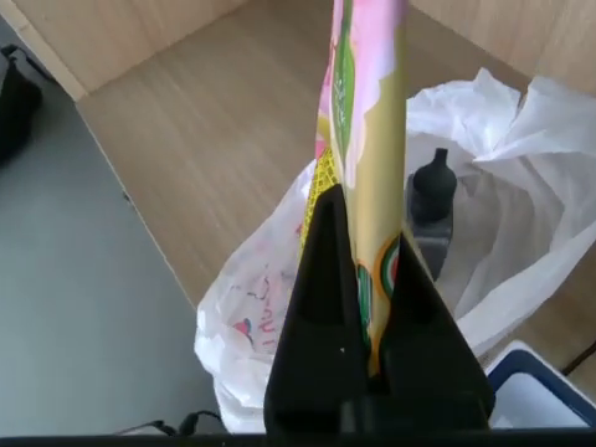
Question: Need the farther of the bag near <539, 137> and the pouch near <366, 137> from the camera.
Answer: The bag.

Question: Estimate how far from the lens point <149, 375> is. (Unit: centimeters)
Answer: 109.8 cm.

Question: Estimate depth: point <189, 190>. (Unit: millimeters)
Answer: 486 mm.

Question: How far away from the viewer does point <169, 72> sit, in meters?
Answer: 0.591 m.

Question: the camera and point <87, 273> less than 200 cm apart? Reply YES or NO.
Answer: YES.

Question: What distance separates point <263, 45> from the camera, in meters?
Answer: 0.582 m.

